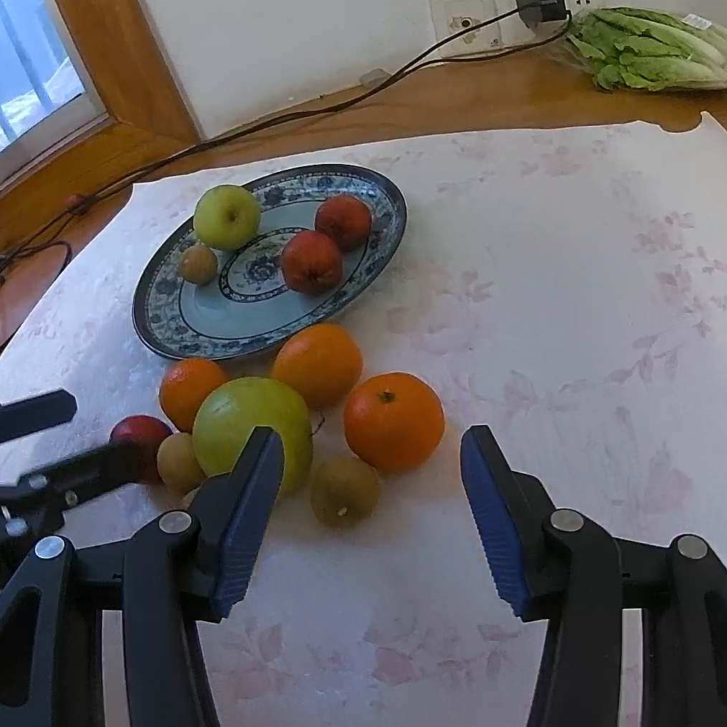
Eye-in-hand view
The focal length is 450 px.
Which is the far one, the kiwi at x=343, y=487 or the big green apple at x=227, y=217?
the big green apple
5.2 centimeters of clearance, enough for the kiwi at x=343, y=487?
yep
